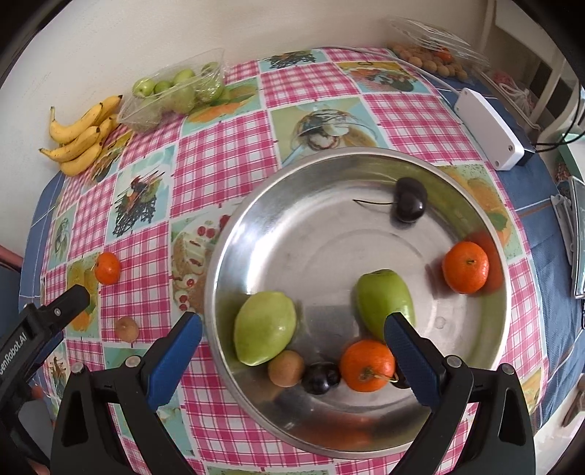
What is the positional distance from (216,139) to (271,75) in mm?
162

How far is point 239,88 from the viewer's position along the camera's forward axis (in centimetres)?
27.5

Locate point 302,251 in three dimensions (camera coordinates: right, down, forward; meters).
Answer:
(0.009, 0.001, 0.180)

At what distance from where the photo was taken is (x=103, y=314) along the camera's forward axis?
0.629ft

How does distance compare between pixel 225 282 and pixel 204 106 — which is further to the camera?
pixel 204 106

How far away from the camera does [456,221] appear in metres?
0.154

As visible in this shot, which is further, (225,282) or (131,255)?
(131,255)

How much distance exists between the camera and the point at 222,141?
0.764 ft

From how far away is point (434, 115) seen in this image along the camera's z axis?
0.682 feet

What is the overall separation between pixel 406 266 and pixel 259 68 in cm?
38.0

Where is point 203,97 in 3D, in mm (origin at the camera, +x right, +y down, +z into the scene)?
(-126, -219, 246)

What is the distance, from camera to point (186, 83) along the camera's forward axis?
21.5cm

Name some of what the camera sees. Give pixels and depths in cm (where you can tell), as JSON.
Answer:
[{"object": "brown fruit", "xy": [286, 368], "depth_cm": 13.6}, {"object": "white box", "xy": [488, 128]}, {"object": "loose mandarin", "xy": [107, 268], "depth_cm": 18.0}, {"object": "steel bowl", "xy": [486, 351]}]

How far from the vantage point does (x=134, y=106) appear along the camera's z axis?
0.821 ft

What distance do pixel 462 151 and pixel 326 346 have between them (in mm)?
260

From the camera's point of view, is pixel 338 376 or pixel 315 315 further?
pixel 315 315

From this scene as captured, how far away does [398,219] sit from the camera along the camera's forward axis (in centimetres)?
17.6

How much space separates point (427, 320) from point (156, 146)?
1.251 feet
